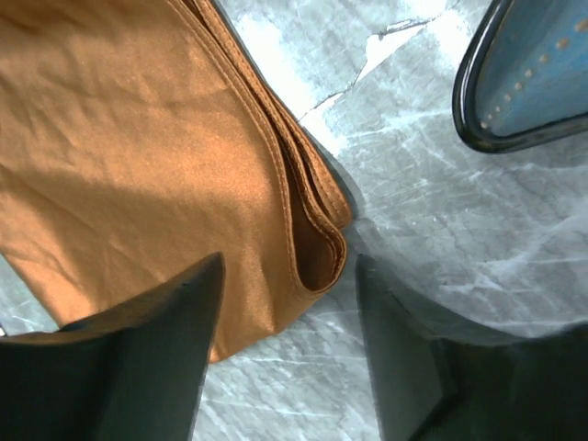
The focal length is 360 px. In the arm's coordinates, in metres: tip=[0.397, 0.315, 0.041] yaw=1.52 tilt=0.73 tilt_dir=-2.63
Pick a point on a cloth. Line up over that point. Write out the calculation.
Cloth: at (150, 146)
Where the gripper would land: (295, 257)
Gap right in the picture ≈ -0.092 m
Gap up in the picture ≈ 0.043 m
Picture right, in the arm's axes = (cos(yaw), sin(yaw)) = (cos(1.52), sin(1.52)) = (0.051, 0.999)
Picture up, in the arm's axes = (-sin(yaw), cos(yaw)) = (-0.999, 0.051)
Move = gap right × picture right + gap up × picture up = -0.092 × (0.051, 0.999) + 0.043 × (-0.999, 0.051) = (-0.048, -0.090) m
Target = tip + move = (0.397, 0.315) + (-0.048, -0.090) = (0.349, 0.225) m
Length of the move = √((-0.048)² + (-0.090)²) = 0.102 m
Lined up to begin with (within 0.02 m)? 0.102 ≥ 0.02, so no
